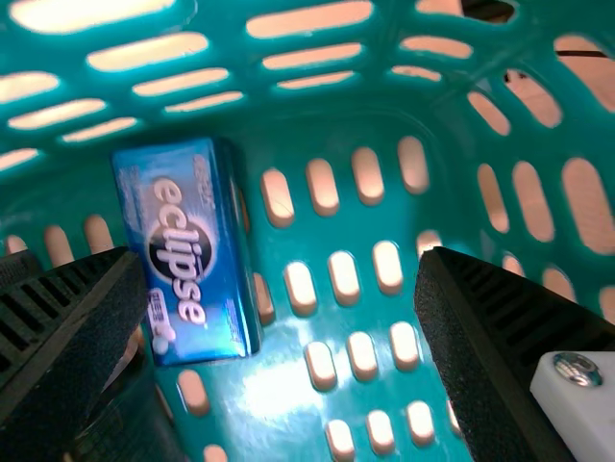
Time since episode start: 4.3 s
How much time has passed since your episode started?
4.3 s
Give me the depth of the blue box at pixel [187, 249]. Report lengths in cm.
~12.8 centimetres.
Estimate depth: the spot at [325, 136]. Report lengths in cm.
~14.5 centimetres.
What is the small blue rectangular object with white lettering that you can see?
It is a pack labelled Eclipse.
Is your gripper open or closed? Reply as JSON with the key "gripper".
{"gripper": "open"}
Quick one: depth of the perforated basket floor at pixel [317, 231] in cm?
~15.0 centimetres.
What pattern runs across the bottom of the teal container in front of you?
It has rows of elongated holes with rounded ends.
Does the spot at [128, 35] lie beyond 20 centimetres of the camera?
No.
